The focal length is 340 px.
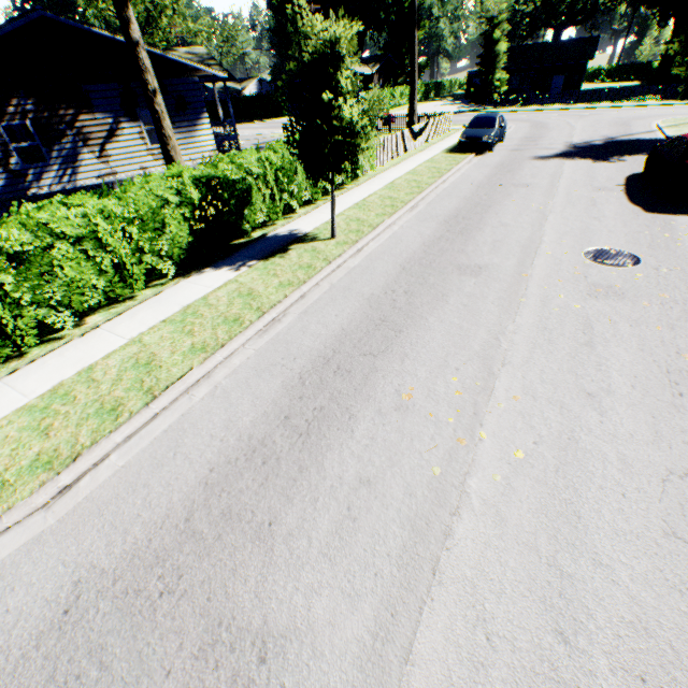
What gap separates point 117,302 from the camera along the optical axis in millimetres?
8305

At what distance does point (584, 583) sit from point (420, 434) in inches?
82.5

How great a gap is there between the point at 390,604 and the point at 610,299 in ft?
22.5

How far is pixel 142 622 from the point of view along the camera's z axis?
3.17 m

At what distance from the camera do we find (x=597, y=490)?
381 centimetres

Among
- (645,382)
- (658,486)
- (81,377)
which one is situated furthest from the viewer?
(81,377)

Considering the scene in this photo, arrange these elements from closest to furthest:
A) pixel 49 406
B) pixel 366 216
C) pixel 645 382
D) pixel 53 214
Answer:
1. pixel 645 382
2. pixel 49 406
3. pixel 53 214
4. pixel 366 216

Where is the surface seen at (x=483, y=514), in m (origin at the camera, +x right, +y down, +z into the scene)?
(1.50, 1.84, 3.71)

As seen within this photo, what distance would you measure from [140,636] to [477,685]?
2901mm

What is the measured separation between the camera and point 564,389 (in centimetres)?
501

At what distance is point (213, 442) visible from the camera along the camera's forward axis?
477 cm

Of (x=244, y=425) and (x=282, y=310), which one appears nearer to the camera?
(x=244, y=425)

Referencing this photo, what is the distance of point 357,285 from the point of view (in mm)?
8070

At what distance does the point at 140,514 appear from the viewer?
4016 mm

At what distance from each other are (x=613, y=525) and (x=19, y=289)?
31.8ft

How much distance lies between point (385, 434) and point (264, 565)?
205cm

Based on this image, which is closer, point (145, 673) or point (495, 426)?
point (145, 673)

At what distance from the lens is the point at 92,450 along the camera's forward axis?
4.67m

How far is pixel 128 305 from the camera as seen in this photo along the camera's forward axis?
7906 mm

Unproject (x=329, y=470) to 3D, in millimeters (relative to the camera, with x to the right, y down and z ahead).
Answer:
(-180, 1568, 4270)

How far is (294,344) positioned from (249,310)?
1.58 m

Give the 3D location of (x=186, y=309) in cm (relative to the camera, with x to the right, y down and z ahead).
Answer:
(-347, -77, 758)

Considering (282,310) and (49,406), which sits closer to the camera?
(49,406)
